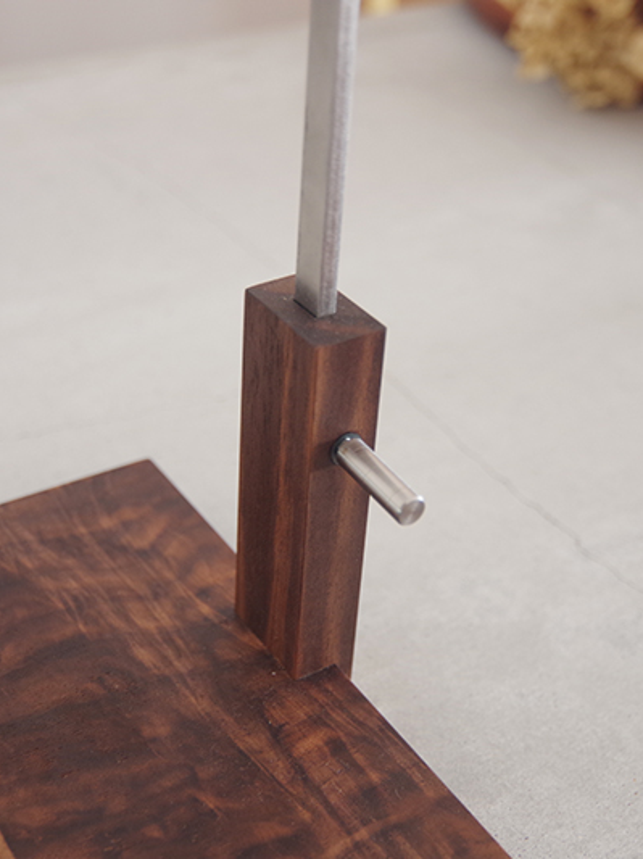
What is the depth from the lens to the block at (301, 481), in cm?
28.1
